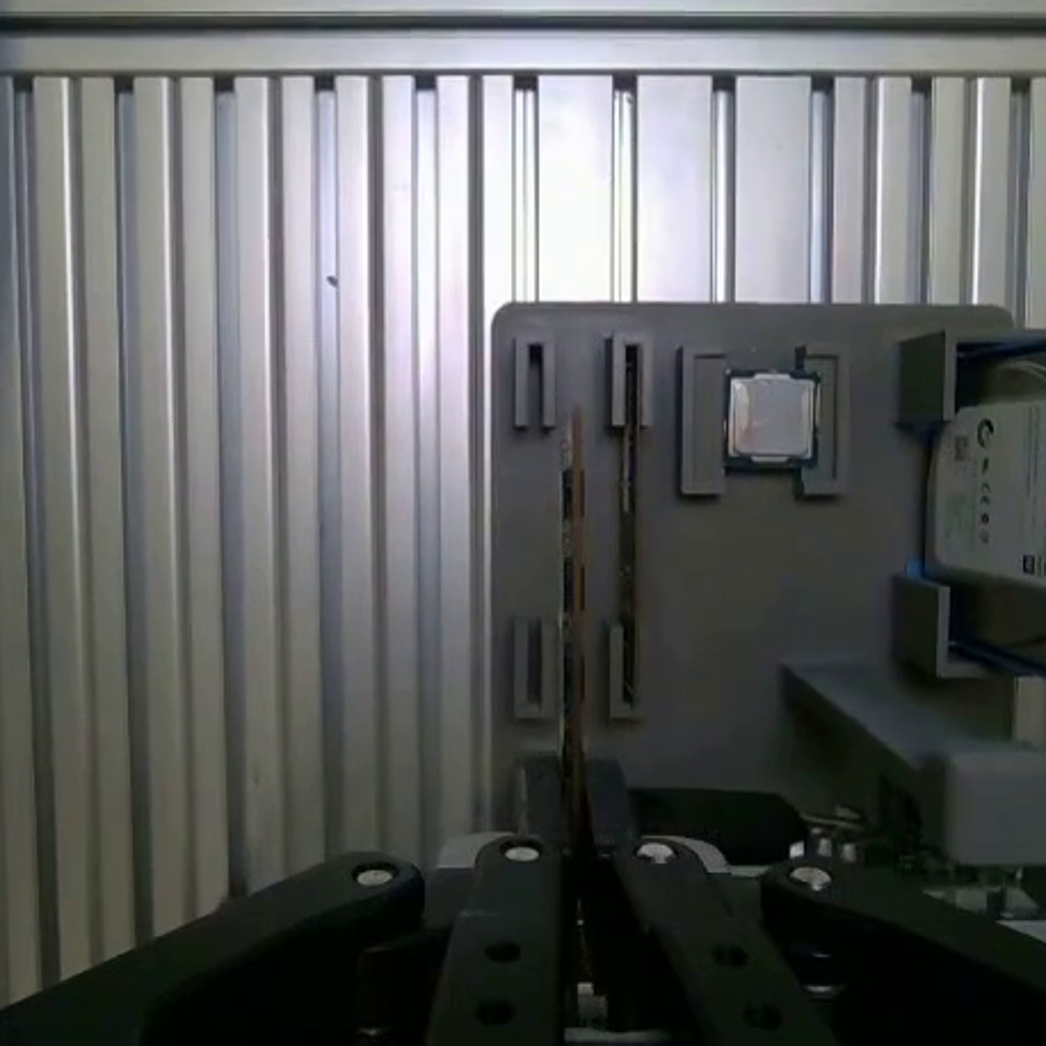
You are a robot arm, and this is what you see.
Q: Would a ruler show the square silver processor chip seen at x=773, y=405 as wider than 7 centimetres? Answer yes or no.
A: no
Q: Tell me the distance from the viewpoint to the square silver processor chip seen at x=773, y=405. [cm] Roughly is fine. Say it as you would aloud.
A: thirty-four centimetres
